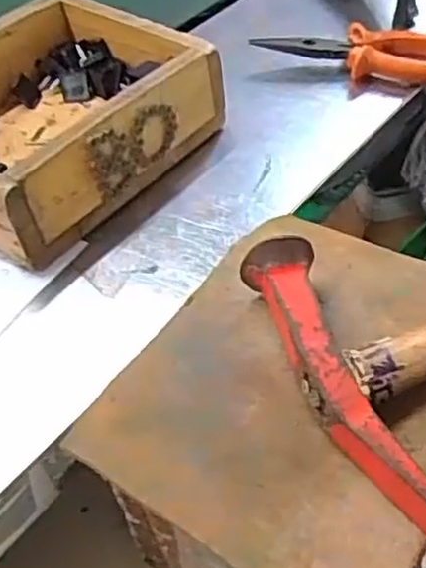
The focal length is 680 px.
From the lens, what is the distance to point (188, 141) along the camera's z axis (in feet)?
1.516

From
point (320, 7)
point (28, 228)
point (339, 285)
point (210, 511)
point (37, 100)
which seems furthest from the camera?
point (320, 7)

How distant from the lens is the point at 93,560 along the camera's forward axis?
0.413 m

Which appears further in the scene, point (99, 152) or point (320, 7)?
point (320, 7)

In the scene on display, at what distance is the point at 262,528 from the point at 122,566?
0.565 ft

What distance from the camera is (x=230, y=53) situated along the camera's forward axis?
537 millimetres

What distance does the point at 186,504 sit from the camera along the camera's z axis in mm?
279

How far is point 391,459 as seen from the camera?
257 millimetres

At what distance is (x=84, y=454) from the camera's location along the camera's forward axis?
11.76 inches

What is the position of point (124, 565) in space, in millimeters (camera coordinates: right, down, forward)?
(-51, 166, 408)

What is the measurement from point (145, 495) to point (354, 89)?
0.357 meters

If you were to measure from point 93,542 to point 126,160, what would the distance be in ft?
0.758

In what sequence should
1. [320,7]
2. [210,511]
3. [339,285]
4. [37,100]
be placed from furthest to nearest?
[320,7]
[37,100]
[339,285]
[210,511]

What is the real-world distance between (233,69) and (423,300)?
0.277 m

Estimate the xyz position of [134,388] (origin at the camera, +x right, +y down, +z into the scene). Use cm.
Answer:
(-3.5, 4.7, 31.4)

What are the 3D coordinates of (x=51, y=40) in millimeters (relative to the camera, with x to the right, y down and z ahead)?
(-115, -176, 511)

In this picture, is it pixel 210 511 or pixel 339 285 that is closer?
pixel 210 511

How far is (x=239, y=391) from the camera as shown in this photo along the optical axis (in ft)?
1.011

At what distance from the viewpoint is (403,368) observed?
28.4cm

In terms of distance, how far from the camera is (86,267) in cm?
41.0

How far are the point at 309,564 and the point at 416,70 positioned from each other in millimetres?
380

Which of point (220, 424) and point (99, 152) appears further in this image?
point (99, 152)

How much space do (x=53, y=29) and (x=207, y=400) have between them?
1.083ft
